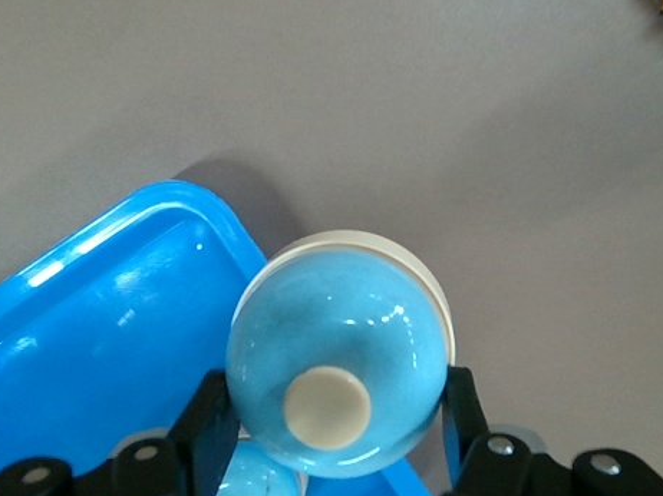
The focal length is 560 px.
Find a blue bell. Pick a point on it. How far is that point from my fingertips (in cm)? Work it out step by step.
Where the fingertips would meet: at (336, 393), depth ≈ 16.4 cm
Blue bell: at (339, 380), depth ≈ 12.3 cm
Ahead = object depth - fingertip depth = 12.3 - 16.4 = -4.1 cm
Right of the fingertips ≈ 0.3 cm
Down from the fingertips ≈ -1.8 cm
Distance = √(ahead² + right² + down²) = √((-4.1)² + 0.3² + (-1.8)²) = 4.5 cm
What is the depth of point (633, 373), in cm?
30.8
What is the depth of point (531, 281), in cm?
30.2
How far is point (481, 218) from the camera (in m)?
0.298
